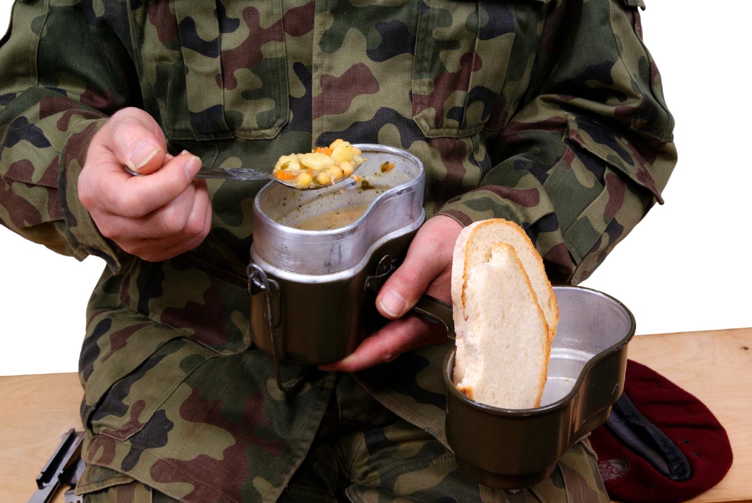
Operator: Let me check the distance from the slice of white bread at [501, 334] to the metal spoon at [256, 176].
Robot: My estimate is 22.4 centimetres.
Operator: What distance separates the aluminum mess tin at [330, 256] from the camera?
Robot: Somewhere near 97.2 centimetres.
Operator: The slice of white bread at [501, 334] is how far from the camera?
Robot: 97.5 centimetres, roughly.
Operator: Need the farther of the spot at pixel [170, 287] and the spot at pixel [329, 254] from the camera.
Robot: The spot at pixel [170, 287] is further.
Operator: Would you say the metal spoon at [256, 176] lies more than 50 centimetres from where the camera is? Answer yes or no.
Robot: yes
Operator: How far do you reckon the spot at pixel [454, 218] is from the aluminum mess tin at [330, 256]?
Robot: My estimate is 15.9 centimetres.
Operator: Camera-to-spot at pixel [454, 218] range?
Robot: About 109.1 centimetres from the camera.
